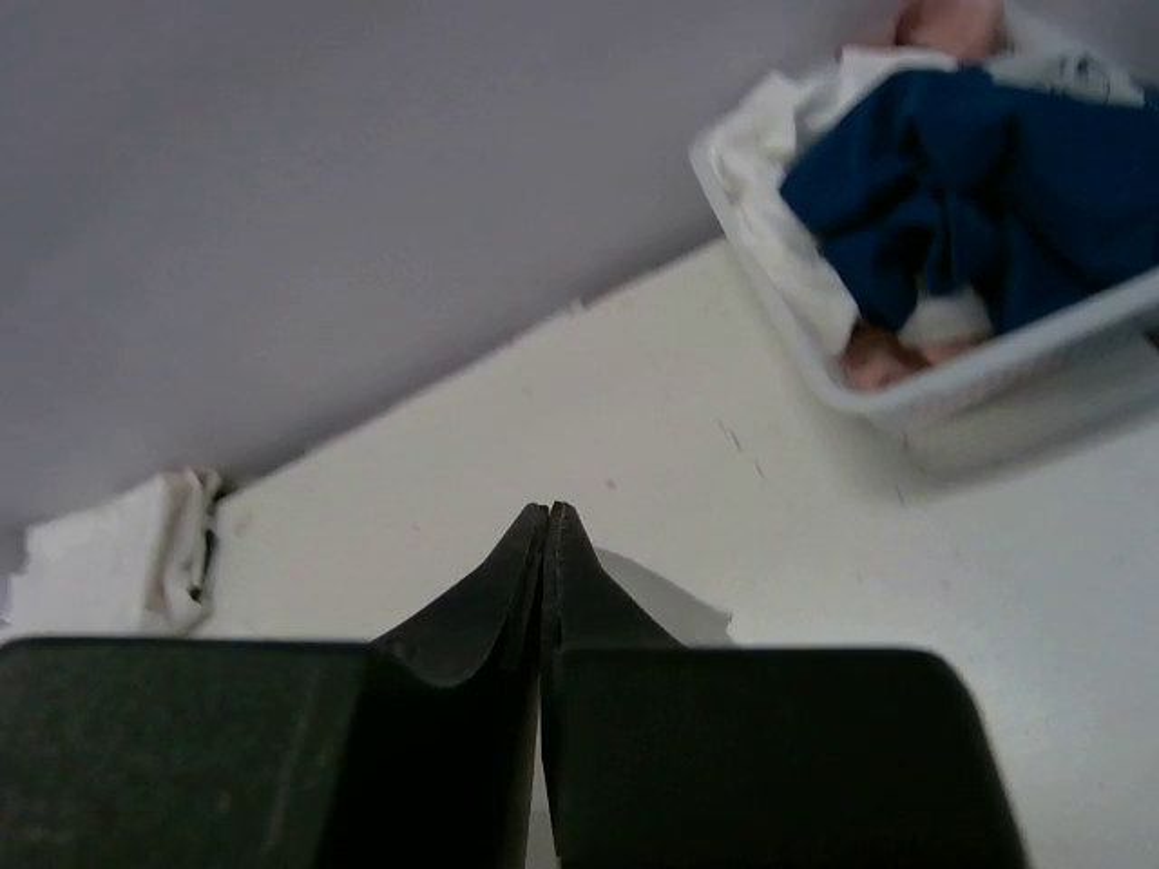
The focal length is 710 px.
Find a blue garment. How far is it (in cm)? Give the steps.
Pixel: (960, 180)
Edge pixels: (969, 67), (969, 283)
Apparent span = 283 - 67 = 216 px
True span ≈ 13.1 cm
Distance from the camera = focal length × true span / apparent span = 710 × 13.1 / 216 = 43.1 cm
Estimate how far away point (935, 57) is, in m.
0.528
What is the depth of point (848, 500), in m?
0.505
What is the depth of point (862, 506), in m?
0.498
